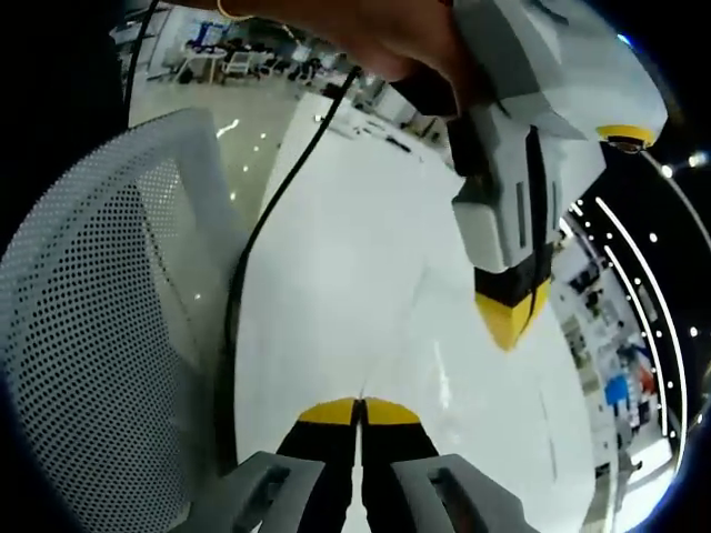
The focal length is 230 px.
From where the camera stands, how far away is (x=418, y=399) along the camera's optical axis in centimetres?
23.4

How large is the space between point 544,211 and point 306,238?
0.266 meters

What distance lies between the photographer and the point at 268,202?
11.70 inches

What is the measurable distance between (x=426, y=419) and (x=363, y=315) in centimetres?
14.0

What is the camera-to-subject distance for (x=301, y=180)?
14.77 inches

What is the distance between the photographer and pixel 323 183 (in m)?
0.402

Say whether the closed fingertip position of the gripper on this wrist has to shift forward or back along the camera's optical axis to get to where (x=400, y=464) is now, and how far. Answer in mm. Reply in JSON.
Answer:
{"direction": "back", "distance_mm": 77}

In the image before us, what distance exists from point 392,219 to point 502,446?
1.480 feet

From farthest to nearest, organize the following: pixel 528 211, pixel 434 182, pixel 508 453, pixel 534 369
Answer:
pixel 434 182
pixel 534 369
pixel 508 453
pixel 528 211

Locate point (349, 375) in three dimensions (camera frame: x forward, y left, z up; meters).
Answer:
(0.215, 0.007, -0.089)

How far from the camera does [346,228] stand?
0.351 meters

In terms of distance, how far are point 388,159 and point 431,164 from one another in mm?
484

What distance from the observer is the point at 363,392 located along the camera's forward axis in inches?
8.31

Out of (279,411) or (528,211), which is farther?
(279,411)

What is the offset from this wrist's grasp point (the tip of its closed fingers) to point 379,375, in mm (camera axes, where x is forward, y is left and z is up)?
(103, -12, -41)

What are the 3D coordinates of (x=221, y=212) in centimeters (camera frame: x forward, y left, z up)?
(20.1, 13.5, 7.1)

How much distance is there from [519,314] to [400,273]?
0.253 m

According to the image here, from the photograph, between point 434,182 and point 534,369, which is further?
point 434,182

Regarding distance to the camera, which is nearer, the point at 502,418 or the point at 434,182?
the point at 502,418

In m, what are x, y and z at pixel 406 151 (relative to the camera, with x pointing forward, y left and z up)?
(0.949, -0.228, 0.609)

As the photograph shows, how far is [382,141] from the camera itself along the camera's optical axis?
85.7 centimetres

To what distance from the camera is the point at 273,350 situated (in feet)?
0.637

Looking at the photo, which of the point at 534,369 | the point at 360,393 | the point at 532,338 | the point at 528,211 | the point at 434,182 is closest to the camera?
the point at 528,211

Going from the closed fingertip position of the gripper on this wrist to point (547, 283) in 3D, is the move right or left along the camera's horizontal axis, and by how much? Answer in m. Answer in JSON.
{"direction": "right", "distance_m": 0.102}

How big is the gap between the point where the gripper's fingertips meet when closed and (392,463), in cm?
7.6

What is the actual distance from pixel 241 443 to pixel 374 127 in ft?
4.235

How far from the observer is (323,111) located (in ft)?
2.637
